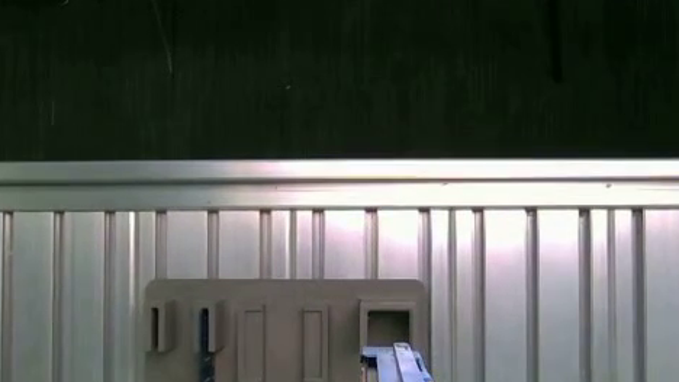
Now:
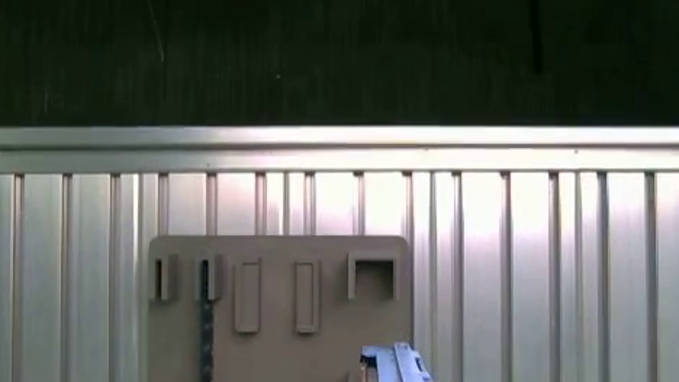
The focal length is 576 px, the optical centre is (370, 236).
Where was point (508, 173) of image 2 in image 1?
[534, 210]
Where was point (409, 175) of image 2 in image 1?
[426, 212]
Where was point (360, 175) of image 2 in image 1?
[373, 212]
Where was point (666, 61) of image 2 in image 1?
out of view
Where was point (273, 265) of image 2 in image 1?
[278, 312]
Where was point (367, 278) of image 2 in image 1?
[381, 327]
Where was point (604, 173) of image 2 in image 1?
[640, 210]
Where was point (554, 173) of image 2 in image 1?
[585, 210]
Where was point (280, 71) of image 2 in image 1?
[290, 82]
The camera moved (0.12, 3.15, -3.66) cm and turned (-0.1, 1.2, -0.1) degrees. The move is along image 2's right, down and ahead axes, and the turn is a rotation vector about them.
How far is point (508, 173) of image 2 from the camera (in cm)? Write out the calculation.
Same point in image 1: (534, 210)
Lens distortion: small
Corrected for the turn = (534, 210) rotated by (0.1, -1.2, 0.1) degrees = (521, 209)
Shift in y = 209 - 173 = 36 px
Pixels from centre = 209 - 236 = -27 px
Depth = (focal length × move down - pixels from centre × move ahead) / shift = (576 × 3.15 - (-27) × (-3.66)) / 36 = (1814.4 - 98.82) / 36 = 1715.58 / 36 = 47.7 cm
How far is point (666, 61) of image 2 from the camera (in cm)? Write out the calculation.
Same point in image 1: out of view, so can't triangulate
Estimated depth ≈ 128.5 cm
